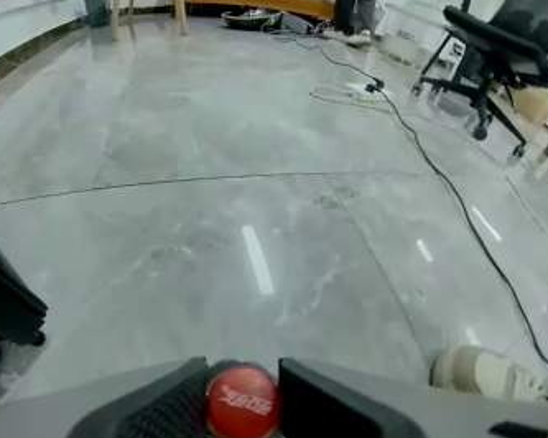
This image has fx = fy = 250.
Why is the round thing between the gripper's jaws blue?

It's red, not blue.

From the camera, how far is the surface at [352, 112]?

Approximately 77.3 cm.

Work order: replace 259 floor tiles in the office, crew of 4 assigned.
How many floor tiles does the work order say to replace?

The work order says to replace 259 floor tiles.

I'm wondering how far the surface at [468, 172] is from the point located at [244, 412].

Approximately 90.5 cm.

Estimate the camera's range to the point located at [244, 412].

Approximately 8.8 cm.

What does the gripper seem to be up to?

It seems to be holding a round red object with white writing while moving over the floor.

Tell me how far into the scene the floor located at [213, 229] sits, measured from the camera.

Approximately 34.7 cm.

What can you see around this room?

There is a shiny grey tiled floor, a black office chair, a long black cable with a white power strip, a pale shoe, and a round red object held in a gripper.

